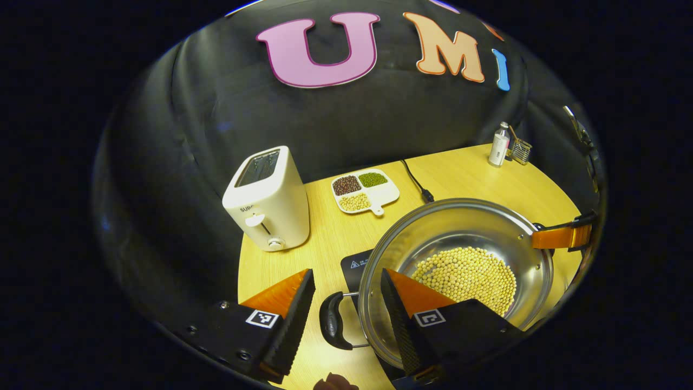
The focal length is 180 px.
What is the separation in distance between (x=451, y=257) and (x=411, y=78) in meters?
0.470

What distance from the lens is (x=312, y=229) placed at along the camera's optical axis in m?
0.358

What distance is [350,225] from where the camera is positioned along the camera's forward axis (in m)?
0.355

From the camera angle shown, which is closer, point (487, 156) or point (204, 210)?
point (204, 210)

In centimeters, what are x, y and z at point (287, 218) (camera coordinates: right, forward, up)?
(-9.7, 27.3, -3.7)

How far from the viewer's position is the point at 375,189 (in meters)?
0.417

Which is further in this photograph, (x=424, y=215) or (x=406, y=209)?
(x=406, y=209)

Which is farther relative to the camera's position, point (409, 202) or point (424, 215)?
point (409, 202)

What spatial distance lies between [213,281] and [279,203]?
517 millimetres

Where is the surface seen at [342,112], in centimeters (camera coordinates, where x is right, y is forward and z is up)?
(-0.9, 38.7, 24.6)

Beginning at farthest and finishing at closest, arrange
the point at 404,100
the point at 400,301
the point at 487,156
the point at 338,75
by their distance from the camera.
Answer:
1. the point at 487,156
2. the point at 404,100
3. the point at 338,75
4. the point at 400,301

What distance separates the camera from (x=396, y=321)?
78 mm

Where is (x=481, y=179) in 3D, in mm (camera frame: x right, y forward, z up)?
(412, 408, 68)

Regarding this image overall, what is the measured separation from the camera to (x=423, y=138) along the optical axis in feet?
1.605

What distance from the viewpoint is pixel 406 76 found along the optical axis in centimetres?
32.0

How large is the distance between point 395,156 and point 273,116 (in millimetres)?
390

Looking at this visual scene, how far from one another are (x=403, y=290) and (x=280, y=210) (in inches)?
8.60

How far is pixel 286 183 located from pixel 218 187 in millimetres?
331

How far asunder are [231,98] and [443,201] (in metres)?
0.506

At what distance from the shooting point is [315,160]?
485 millimetres

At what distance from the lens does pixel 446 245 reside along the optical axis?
0.721ft

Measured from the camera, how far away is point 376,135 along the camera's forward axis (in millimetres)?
456

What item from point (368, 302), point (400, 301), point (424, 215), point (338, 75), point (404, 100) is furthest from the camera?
point (404, 100)
